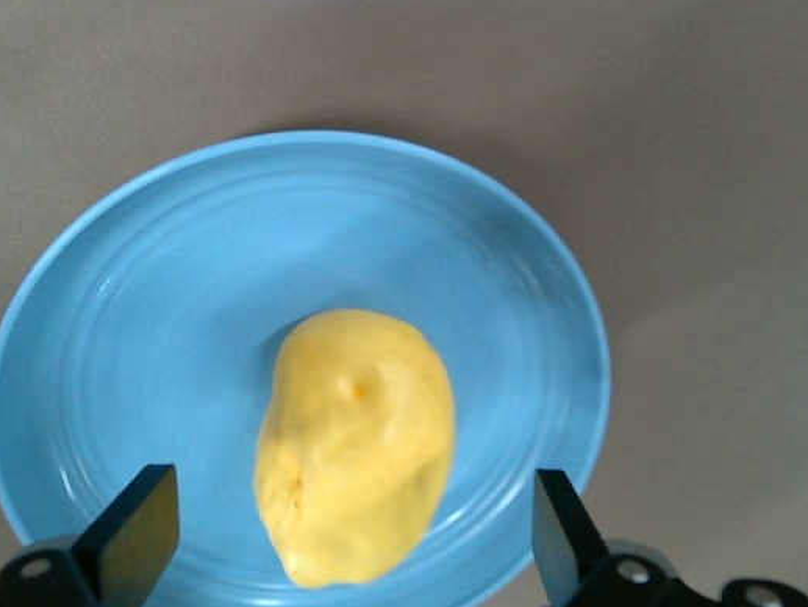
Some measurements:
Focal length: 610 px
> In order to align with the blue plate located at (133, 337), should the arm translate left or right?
left
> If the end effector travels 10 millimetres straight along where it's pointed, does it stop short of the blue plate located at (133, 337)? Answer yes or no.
Yes.
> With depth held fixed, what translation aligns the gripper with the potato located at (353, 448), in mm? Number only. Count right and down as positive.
[-3, -3]
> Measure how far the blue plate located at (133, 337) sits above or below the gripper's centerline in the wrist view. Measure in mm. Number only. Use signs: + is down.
-31
